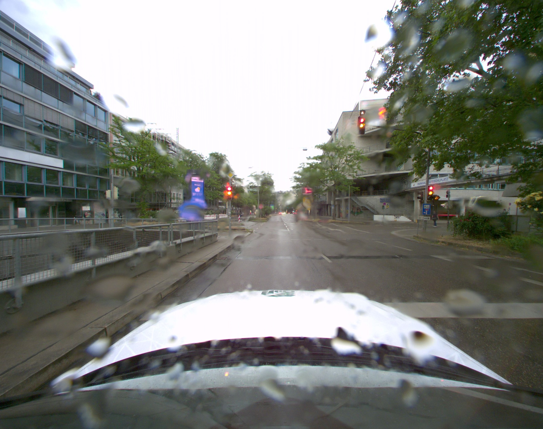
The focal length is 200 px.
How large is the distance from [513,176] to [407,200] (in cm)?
2407

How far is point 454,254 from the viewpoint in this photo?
7584 mm

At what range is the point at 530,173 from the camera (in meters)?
12.9

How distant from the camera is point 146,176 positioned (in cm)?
2862

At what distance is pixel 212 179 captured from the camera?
170ft

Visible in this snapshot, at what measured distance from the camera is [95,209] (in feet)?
87.7

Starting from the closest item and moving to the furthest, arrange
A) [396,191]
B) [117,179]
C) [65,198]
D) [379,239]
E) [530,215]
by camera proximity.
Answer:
[530,215], [379,239], [65,198], [117,179], [396,191]

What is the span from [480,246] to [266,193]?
50.7 meters

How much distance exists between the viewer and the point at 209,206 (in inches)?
2906

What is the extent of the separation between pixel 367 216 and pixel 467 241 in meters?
33.2

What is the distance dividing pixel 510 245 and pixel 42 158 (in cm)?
3465

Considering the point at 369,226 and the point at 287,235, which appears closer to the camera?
the point at 287,235

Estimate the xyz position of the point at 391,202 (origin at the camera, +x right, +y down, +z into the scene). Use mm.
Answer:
(21648, -1904, 37859)

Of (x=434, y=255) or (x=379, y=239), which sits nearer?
(x=434, y=255)

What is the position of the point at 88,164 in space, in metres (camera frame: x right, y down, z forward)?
(-23.42, -5.98, 25.42)

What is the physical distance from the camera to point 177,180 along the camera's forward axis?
111 ft

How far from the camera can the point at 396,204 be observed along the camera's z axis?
37.3 m

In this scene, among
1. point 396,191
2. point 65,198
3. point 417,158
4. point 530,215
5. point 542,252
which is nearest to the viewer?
point 542,252

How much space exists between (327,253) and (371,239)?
5.90 metres

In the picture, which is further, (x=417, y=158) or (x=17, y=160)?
(x=17, y=160)

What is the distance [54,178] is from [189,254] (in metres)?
32.7

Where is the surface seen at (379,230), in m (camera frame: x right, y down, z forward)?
(9.46, 1.54, 18.47)

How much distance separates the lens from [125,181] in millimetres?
32103
